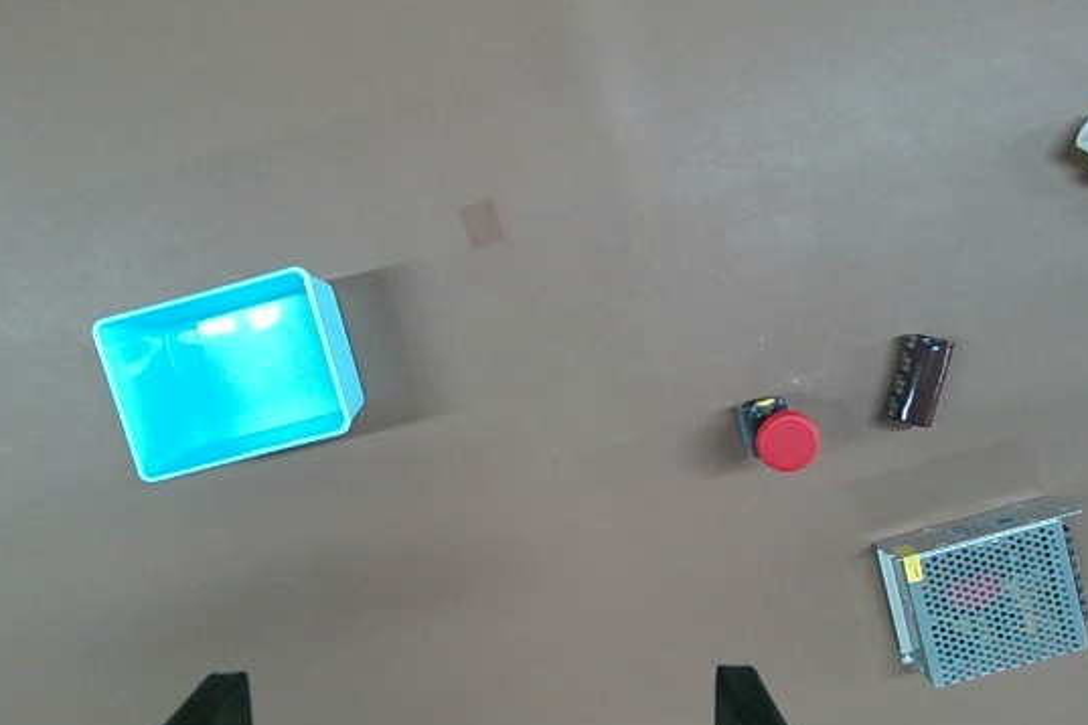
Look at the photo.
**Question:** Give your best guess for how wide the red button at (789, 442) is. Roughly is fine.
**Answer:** roughly 39 mm

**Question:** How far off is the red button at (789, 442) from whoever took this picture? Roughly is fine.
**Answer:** roughly 488 mm

